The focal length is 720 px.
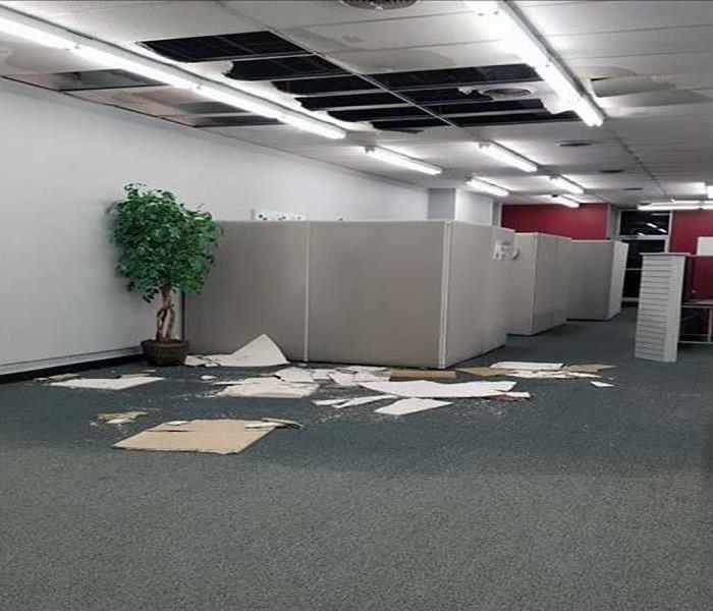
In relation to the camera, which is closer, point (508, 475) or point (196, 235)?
point (508, 475)

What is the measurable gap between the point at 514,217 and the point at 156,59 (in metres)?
13.0

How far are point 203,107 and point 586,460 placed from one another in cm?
480

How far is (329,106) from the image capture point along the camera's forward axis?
22.3 ft

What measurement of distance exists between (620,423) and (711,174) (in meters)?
7.69

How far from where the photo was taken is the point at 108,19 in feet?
14.2

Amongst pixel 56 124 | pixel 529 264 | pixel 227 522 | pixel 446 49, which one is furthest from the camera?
pixel 529 264

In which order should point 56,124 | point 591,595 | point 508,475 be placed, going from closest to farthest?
point 591,595 < point 508,475 < point 56,124

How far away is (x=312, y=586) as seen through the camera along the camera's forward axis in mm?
2455

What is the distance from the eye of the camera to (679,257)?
7.95 metres

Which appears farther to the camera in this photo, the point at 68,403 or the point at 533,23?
the point at 68,403

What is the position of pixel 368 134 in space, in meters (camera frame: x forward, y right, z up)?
(8.33, 0.14, 1.98)

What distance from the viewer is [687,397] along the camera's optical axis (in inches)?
235

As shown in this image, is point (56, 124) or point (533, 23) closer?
point (533, 23)

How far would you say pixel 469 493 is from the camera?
3436 millimetres

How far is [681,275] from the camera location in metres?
8.01

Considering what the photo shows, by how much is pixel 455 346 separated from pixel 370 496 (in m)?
3.98

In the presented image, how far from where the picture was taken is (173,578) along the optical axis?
2488 mm

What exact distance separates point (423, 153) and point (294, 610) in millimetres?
8033

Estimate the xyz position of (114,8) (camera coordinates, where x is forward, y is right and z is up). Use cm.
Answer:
(413, -139, 171)

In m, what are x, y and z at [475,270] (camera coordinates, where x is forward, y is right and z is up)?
(7.51, 1.24, 0.37)

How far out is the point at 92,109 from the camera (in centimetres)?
659

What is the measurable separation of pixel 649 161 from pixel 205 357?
6525mm
